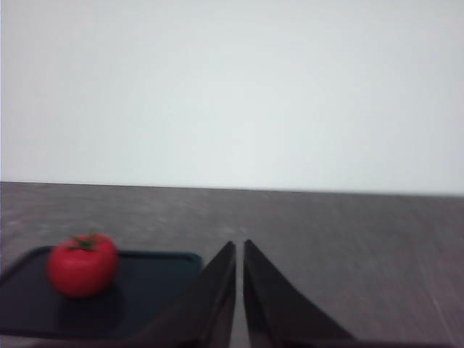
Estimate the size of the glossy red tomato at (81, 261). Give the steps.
Real size ≈ 7.4 cm
Opposite edges: (78, 235), (86, 296)
Size in the image = √((86 - 78)² + (296 - 235)²) = 62 px
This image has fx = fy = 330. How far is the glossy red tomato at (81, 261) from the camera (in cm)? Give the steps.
Distance = focal length · real size / size in the image = 330 · 7.4 / 62 = 39.4 cm
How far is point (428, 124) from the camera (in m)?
0.68
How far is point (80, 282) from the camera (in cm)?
38.1
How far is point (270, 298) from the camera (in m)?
0.08
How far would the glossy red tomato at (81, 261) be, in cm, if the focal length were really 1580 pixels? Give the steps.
Distance = focal length · real size / size in the image = 1580 · 7.4 / 62 = 188.6 cm
